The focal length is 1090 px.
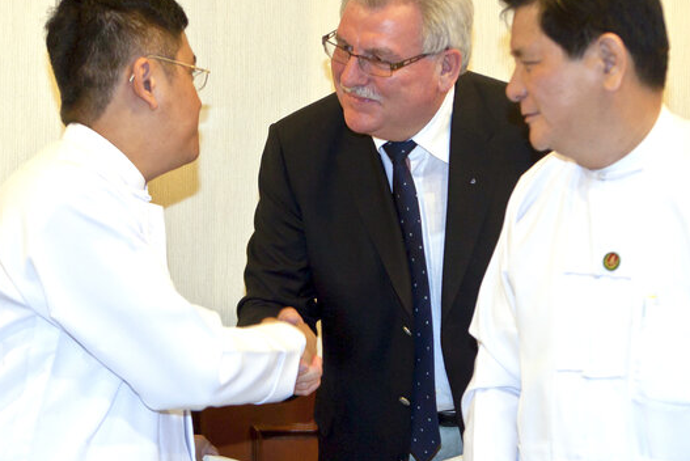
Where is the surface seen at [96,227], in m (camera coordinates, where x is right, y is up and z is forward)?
(-0.47, 0.01, 2.07)

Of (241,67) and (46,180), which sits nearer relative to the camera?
(46,180)

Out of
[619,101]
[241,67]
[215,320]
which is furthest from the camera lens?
[241,67]

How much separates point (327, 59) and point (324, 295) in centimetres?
103

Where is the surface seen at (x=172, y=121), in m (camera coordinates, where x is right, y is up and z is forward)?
(-0.37, 0.23, 2.36)

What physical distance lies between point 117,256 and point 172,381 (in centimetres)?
26

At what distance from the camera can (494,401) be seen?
2.09 meters

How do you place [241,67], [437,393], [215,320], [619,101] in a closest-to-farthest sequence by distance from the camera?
[619,101] → [215,320] → [437,393] → [241,67]

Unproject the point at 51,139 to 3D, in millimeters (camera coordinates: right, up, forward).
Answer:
(-891, 276, 3374)

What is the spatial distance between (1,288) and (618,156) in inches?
45.7

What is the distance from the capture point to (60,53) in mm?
2327

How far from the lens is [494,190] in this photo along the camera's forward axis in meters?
2.87

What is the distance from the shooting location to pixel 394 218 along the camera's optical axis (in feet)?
9.55

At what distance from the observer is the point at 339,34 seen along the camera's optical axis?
2.91 m

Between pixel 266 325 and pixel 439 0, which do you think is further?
pixel 439 0

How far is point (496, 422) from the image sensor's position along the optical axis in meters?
2.08

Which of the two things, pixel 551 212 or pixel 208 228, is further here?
pixel 208 228

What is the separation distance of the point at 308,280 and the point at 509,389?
1.04m

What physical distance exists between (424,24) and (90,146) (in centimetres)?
105

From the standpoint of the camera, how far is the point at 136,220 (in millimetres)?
2184

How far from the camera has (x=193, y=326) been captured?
6.96 ft

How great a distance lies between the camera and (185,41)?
2.42 m

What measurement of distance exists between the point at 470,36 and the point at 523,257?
3.81 feet
